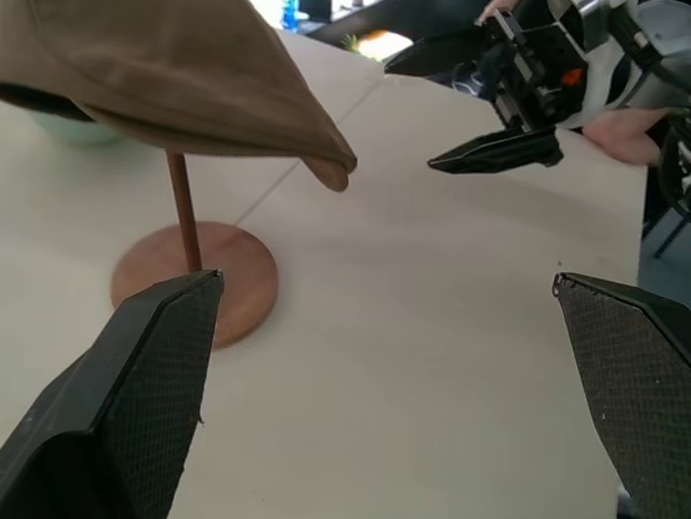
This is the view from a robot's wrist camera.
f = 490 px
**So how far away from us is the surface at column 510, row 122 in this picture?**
It's roughly 33.9 cm from the lens.

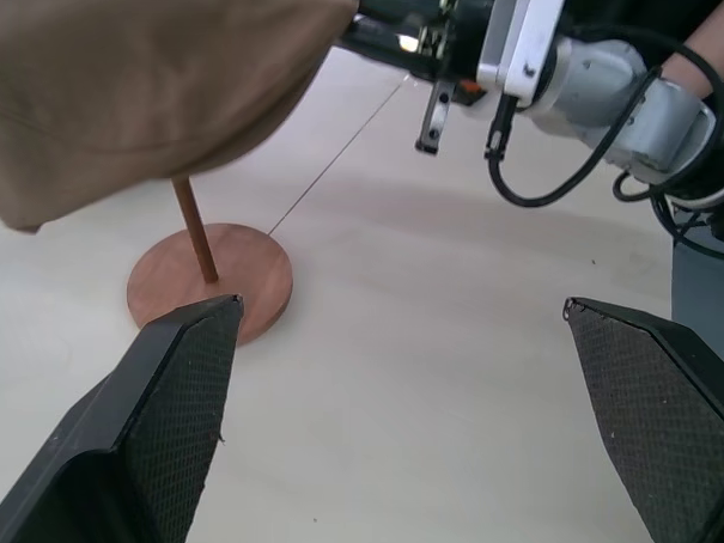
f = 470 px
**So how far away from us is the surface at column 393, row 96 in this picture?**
It's roughly 65.3 cm from the lens.

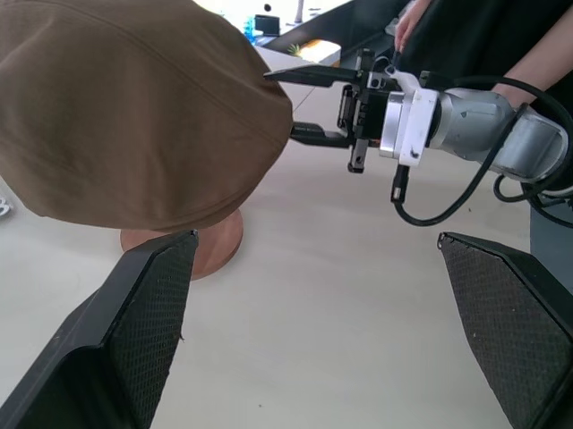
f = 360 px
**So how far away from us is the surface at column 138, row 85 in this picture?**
It's roughly 21.3 cm from the lens.

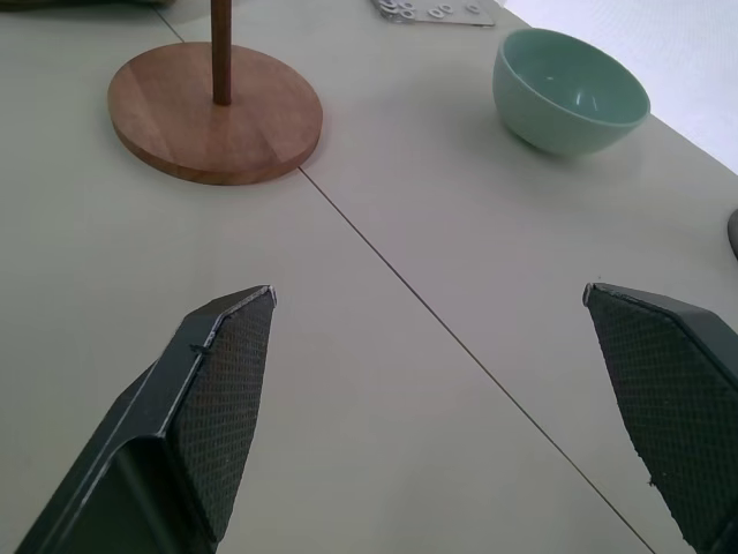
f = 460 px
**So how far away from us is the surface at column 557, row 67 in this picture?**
It's roughly 42.4 cm from the lens.

